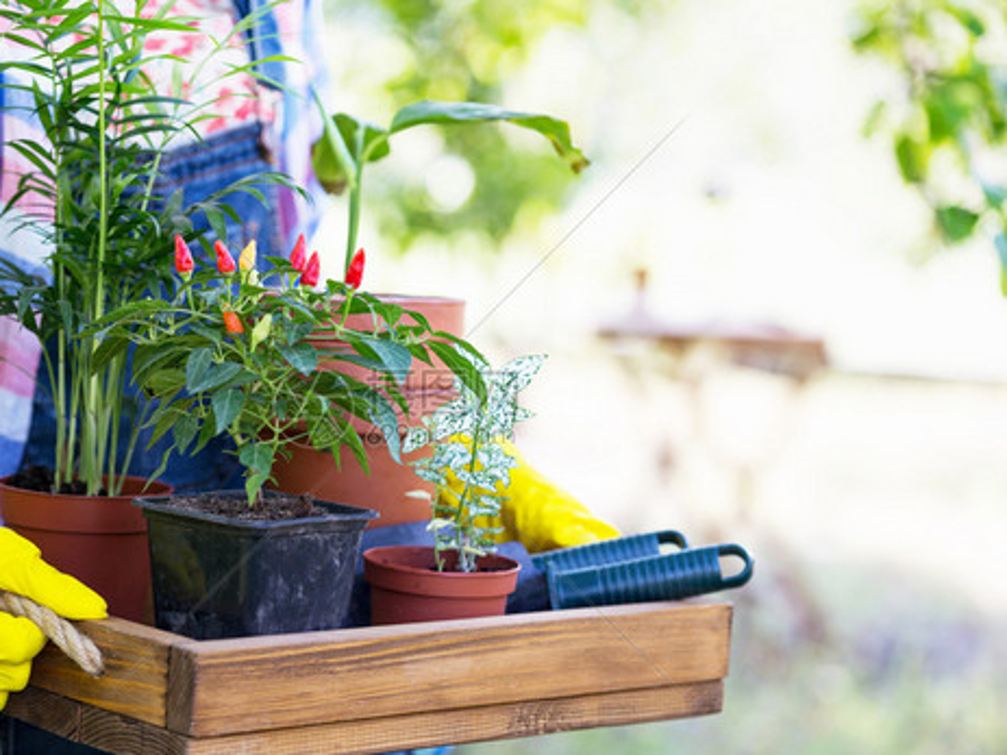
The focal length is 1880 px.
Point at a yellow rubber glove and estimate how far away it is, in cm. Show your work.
Pixel: (542, 512)
Opposite edges: (453, 477), (601, 540)
Apparent size = sqrt((601 - 453)^2 + (540 - 477)^2) = 161 px
Real size: about 11.7 cm
Depth = focal length * real size / apparent size = 1880 * 11.7 / 161 = 136.6 cm
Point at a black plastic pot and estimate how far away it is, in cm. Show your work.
Pixel: (251, 571)
Opposite edges: (153, 571), (355, 566)
Apparent size = sqrt((355 - 153)^2 + (571 - 566)^2) = 202 px
Real size: about 11.6 cm
Depth = focal length * real size / apparent size = 1880 * 11.6 / 202 = 108.0 cm
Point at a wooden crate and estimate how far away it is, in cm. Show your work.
Pixel: (379, 682)
Opposite edges: (7, 708), (725, 662)
Apparent size = sqrt((725 - 7)^2 + (708 - 662)^2) = 719 px
Real size: about 41.9 cm
Depth = focal length * real size / apparent size = 1880 * 41.9 / 719 = 109.6 cm
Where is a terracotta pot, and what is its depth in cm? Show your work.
Pixel: (377, 455)
Opposite edges: (344, 503), (455, 299)
Apparent size = sqrt((455 - 344)^2 + (503 - 299)^2) = 232 px
Real size: about 15.1 cm
Depth = focal length * real size / apparent size = 1880 * 15.1 / 232 = 122.4 cm
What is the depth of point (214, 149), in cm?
140.2
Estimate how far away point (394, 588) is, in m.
1.161
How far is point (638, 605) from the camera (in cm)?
121.2
